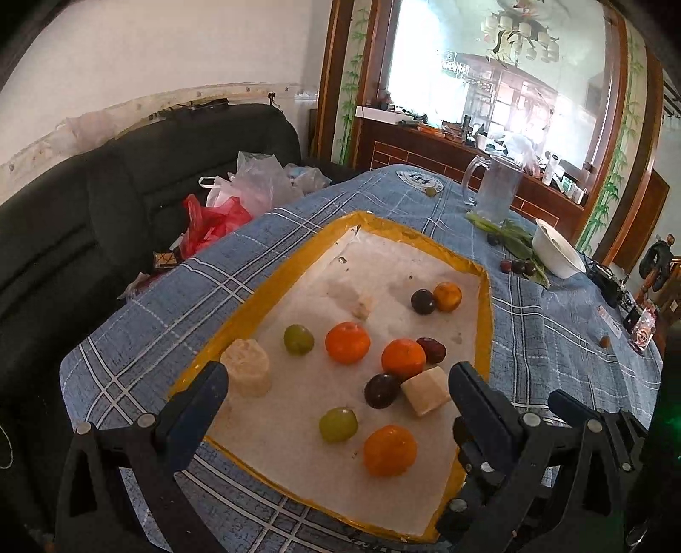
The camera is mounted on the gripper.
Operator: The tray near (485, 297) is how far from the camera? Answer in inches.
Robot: 10.1
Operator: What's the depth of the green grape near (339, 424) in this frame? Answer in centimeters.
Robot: 15.4
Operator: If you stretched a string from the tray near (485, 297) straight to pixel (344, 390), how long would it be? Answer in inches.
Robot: 7.2
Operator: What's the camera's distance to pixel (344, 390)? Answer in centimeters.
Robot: 19.3
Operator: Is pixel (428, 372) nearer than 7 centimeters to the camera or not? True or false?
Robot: False.
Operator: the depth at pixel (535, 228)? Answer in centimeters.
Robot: 52.5
